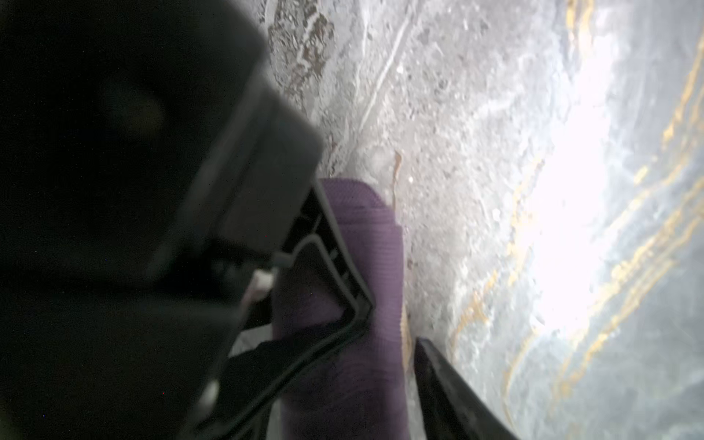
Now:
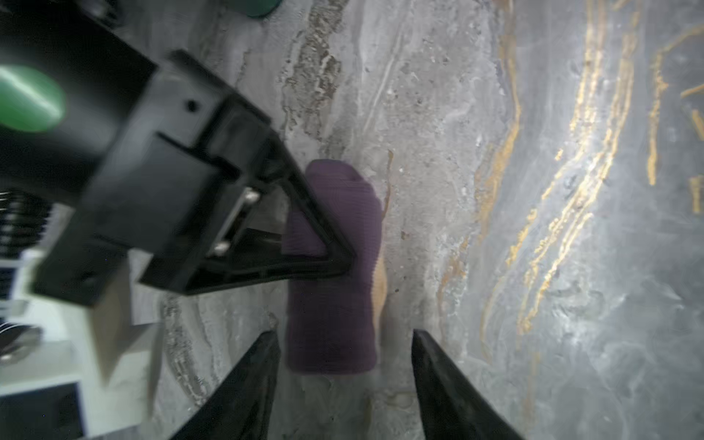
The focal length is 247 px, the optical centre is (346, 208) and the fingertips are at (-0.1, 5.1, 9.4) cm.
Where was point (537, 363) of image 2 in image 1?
[574, 435]
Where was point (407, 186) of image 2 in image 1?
[419, 202]
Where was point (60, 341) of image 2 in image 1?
out of view
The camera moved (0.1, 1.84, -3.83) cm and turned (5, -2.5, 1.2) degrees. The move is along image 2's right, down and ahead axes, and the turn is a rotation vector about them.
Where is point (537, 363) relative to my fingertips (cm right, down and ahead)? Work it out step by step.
Match in image 1: (574, 435)
Lens distortion: small
Corrected for the turn = (574, 435) rotated by (-5, 2.5, -1.2) degrees = (624, 485)
Shift in y = 485 − 363 = 122 px
Pixels from centre = 485 − 208 = 277 px
Depth = (focal length × move down − pixels from centre × move ahead) / shift = (247 × 1.84 − 277 × (-3.83)) / 122 = (454.48 − (-1060.91)) / 122 = 1515.39 / 122 = 12.4 cm
Right of the camera ≈ 9.6 cm
Down from the camera ≈ 7.3 cm
From the fingertips = (right, down, depth) − fingertips = (9.6, 7.3, 12.4) − (-0.1, 5.1, 9.4) = (9.7, 2.2, 3.0) cm
If I closed now, would that point be between the fingertips? no
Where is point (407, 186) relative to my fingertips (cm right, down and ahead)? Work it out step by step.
Match in image 1: (419, 202)
Lens distortion: small
Corrected for the turn = (419, 202) rotated by (-5, 2.5, -1.2) degrees = (431, 222)
Shift in y = 222 − 186 = 36 px
Pixels from centre = 222 − 208 = 14 px
Depth = (focal length × move down − pixels from centre × move ahead) / shift = (247 × 1.84 − 14 × (-3.83)) / 36 = (454.48 − (-53.62)) / 36 = 508.1 / 36 = 14.1 cm
Right of the camera ≈ 3.5 cm
Down from the camera ≈ -1.1 cm
From the fingertips = (right, down, depth) − fingertips = (3.5, -1.1, 14.1) − (-0.1, 5.1, 9.4) = (3.6, -6.2, 4.7) cm
If I closed now, would that point be between the fingertips? no
